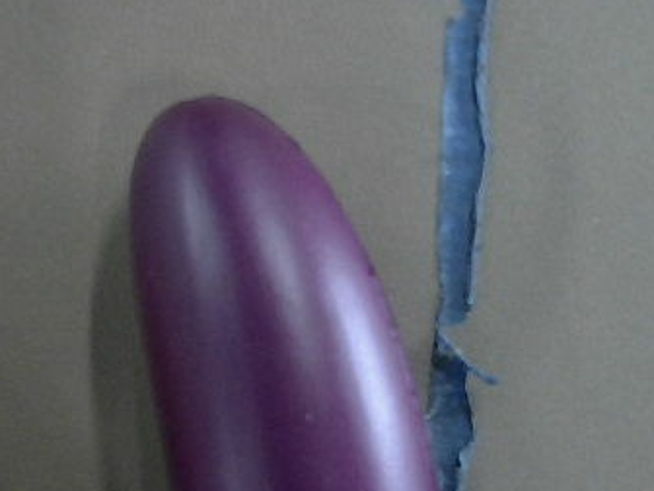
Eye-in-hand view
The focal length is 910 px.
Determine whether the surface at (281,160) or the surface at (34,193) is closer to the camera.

The surface at (281,160)

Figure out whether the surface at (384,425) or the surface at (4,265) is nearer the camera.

The surface at (384,425)

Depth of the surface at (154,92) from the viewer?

17.1cm

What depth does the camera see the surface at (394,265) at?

17.3cm

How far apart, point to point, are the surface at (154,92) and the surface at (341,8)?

3.9cm

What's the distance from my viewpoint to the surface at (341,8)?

17.6cm

